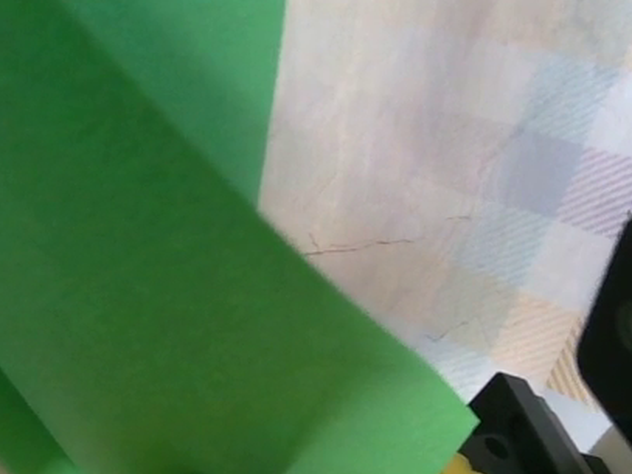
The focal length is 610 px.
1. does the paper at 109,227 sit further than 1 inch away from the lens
yes
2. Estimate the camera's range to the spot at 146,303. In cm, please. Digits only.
7
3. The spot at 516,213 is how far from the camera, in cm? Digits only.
27
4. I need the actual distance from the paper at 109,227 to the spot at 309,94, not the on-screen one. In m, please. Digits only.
0.06
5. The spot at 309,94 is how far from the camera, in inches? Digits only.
4
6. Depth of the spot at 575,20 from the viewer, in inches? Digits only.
9
